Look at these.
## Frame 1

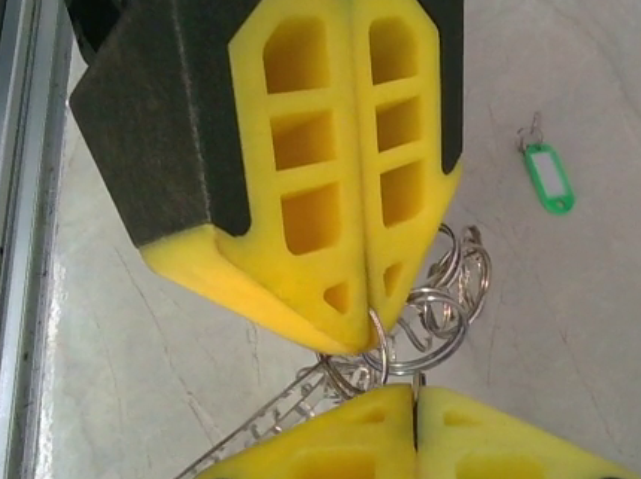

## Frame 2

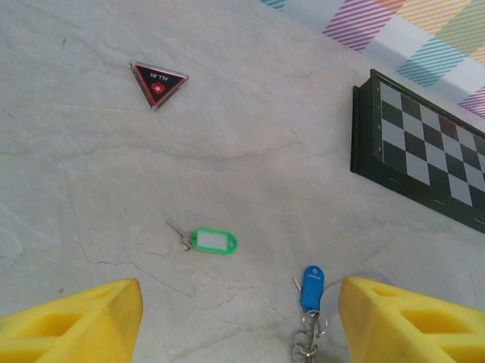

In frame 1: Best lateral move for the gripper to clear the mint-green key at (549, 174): left.
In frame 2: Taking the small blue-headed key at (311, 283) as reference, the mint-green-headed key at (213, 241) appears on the left side in the photo.
